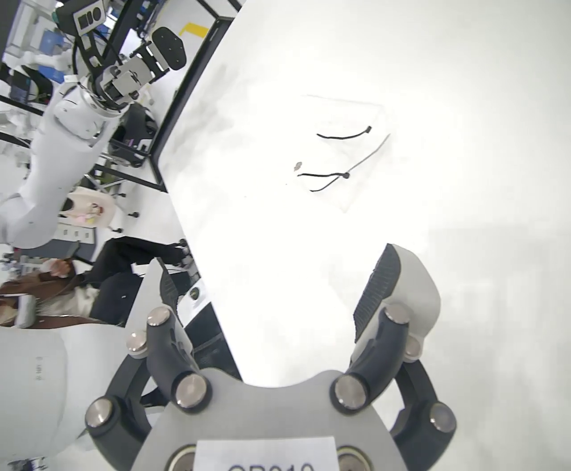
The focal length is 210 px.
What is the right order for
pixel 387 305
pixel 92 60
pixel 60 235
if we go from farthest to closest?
1. pixel 60 235
2. pixel 92 60
3. pixel 387 305

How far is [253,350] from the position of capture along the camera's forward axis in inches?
10.64

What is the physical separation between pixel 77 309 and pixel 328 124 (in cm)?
128.7

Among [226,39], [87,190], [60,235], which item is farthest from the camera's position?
[60,235]

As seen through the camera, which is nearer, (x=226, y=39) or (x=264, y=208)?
(x=264, y=208)

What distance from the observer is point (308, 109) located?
27.7 centimetres

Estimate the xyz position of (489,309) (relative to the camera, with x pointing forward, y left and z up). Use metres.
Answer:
(0.141, -0.150, -0.053)

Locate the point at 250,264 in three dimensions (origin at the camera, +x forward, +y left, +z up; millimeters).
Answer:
(298, 40, -44)

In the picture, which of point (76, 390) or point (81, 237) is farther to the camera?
point (81, 237)

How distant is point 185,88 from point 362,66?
3.537 ft

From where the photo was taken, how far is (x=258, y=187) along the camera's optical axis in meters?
0.314

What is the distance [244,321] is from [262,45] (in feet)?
1.531

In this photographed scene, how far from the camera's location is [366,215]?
0.689ft

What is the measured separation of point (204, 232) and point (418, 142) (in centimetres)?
33.2

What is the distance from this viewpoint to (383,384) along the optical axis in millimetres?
60

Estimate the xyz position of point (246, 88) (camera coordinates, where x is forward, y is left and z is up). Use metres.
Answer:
(0.374, 0.060, 0.262)

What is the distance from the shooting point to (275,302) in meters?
0.262

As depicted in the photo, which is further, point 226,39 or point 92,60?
point 226,39

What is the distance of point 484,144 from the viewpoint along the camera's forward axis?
157 millimetres

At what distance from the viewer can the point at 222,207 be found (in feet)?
1.176

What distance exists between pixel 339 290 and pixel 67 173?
577 millimetres

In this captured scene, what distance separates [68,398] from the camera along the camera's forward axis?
0.315 metres

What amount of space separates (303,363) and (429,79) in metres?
0.311
